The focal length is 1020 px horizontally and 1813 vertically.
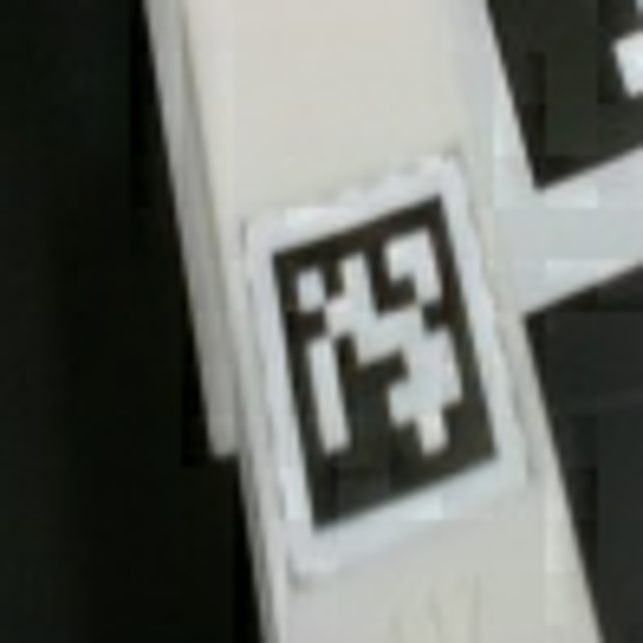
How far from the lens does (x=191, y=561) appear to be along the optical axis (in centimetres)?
13.3

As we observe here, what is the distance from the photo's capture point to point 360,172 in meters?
0.115

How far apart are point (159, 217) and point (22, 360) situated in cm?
2.2

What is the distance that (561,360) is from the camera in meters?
0.141

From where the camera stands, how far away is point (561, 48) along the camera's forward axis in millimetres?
159

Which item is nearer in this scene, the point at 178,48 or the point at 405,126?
the point at 405,126

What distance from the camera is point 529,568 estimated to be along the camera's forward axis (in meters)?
0.099

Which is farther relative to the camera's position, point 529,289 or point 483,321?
point 529,289

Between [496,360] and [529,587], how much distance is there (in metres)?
0.015

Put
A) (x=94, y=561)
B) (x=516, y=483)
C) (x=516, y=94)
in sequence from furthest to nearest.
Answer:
(x=516, y=94) > (x=94, y=561) > (x=516, y=483)

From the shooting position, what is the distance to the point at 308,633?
0.320ft

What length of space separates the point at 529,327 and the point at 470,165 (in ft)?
0.108

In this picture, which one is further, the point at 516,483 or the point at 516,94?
the point at 516,94

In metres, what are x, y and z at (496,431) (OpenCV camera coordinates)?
(0.018, 0.006, 0.104)

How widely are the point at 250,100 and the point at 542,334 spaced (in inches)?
1.92

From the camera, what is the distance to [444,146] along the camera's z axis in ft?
0.379

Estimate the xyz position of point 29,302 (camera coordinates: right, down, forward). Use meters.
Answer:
(-0.040, -0.001, 0.146)

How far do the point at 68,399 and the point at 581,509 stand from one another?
6.9 centimetres

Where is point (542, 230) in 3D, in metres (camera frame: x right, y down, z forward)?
(0.032, -0.008, 0.148)

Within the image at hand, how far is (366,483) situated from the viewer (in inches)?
4.03

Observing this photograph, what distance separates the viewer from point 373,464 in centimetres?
10.3

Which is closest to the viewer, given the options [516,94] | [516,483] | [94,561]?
[516,483]
